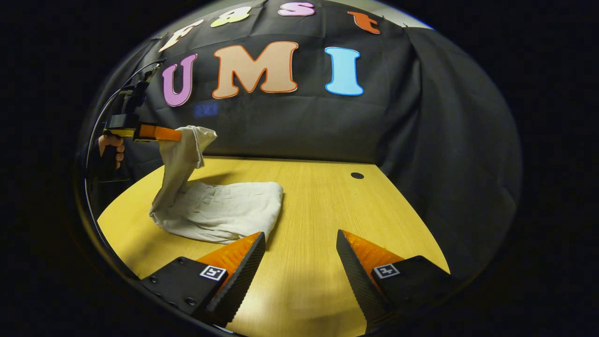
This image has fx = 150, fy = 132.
Between point x=337, y=140 and point x=173, y=167, the nearer to the camera turns out to be point x=173, y=167.
The depth at the table near x=328, y=196 is 17 inches.
Between point x=361, y=82 and point x=274, y=233, the one closer to the camera is point x=274, y=233.
From the lens, point x=327, y=94 is about 21 inches away.
Looking through the camera, the trousers near x=220, y=210 are about 13 inches away.
As for point x=288, y=222 and point x=387, y=180, the farther away is point x=387, y=180.
